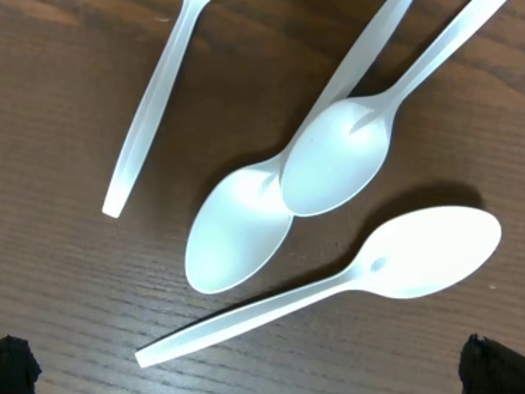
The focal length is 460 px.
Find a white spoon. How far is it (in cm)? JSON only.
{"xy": [428, 248], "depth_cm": 19.6}
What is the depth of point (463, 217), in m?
0.192
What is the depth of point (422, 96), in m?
0.208
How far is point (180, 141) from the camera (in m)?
0.207
